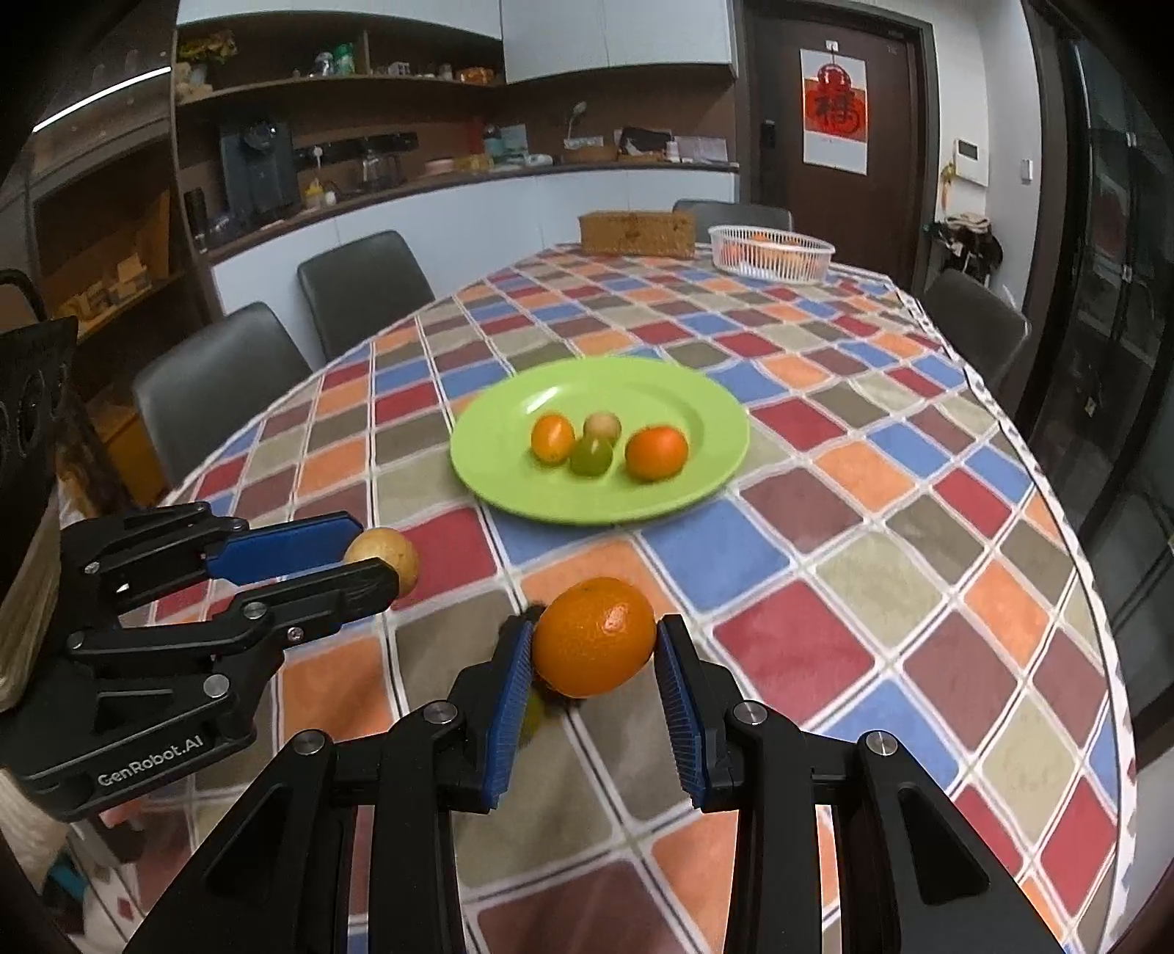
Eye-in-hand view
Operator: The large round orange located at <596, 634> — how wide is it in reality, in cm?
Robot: Approximately 3.5 cm.
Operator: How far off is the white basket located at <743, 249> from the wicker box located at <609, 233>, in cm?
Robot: ~31.6 cm
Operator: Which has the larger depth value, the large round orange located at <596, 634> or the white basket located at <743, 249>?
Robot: Probably the white basket.
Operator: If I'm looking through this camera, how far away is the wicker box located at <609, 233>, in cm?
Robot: Its depth is about 87.5 cm.
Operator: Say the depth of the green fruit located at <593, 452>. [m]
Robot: 0.294 m from the camera.
